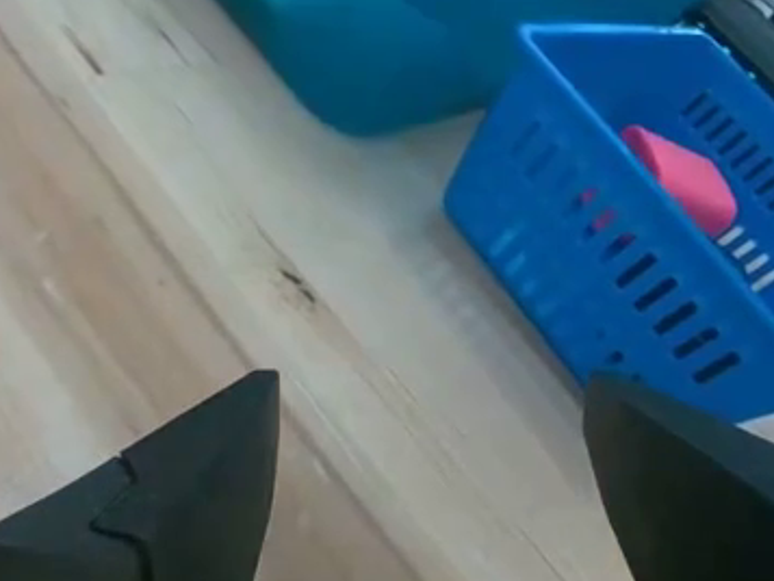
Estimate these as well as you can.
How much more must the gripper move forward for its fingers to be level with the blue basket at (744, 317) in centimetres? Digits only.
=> 4.3
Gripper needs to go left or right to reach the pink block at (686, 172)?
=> right
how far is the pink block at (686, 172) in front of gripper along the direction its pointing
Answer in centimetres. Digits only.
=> 14.1
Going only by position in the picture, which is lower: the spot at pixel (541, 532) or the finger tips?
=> the spot at pixel (541, 532)
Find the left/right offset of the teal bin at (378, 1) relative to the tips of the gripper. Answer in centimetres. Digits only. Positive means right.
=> -0.9
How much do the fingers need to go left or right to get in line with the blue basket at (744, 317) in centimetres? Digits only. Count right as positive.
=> +7.0
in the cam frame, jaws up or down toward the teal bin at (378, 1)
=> up
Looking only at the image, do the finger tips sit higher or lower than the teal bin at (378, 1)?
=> lower
